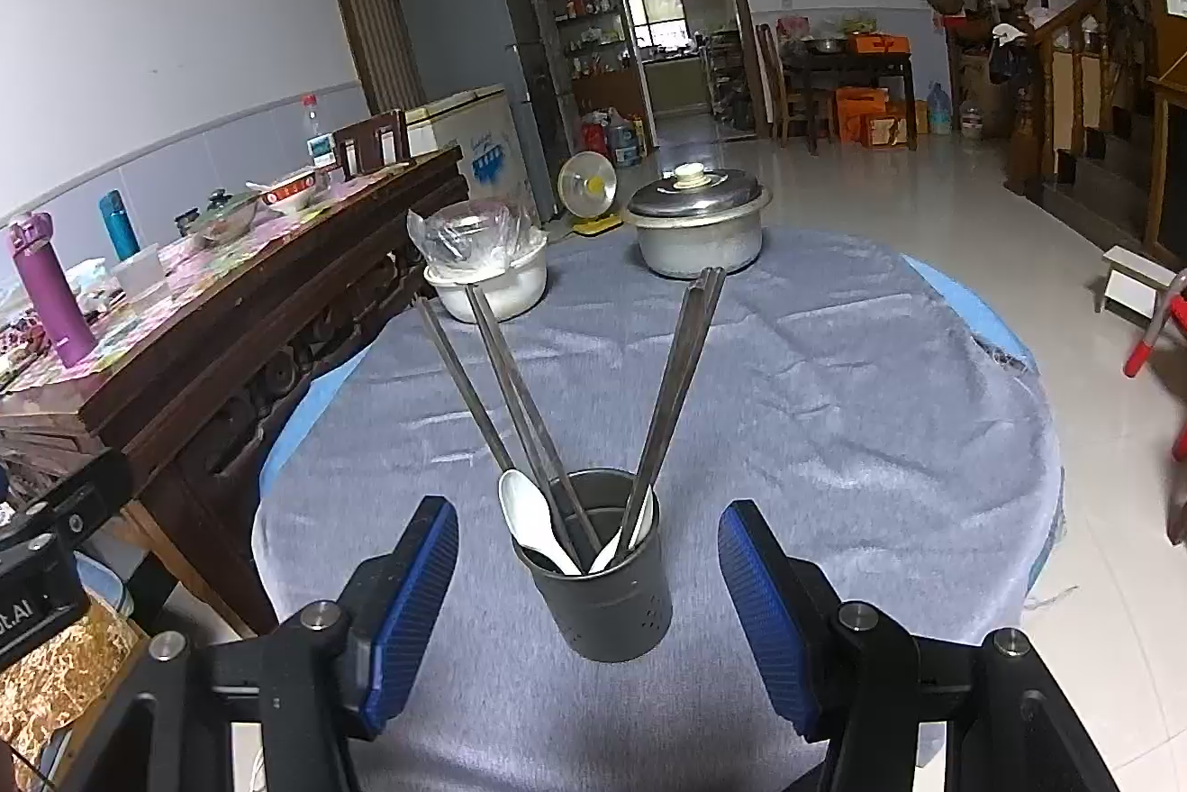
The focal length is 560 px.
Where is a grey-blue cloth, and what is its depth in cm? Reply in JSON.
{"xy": [901, 459], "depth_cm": 39.1}
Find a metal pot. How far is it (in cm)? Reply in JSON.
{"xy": [696, 220], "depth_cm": 68.6}
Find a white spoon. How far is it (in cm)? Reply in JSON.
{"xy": [526, 508], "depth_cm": 29.4}
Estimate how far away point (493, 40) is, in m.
2.736
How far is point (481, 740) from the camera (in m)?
0.276
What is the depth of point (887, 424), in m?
0.428
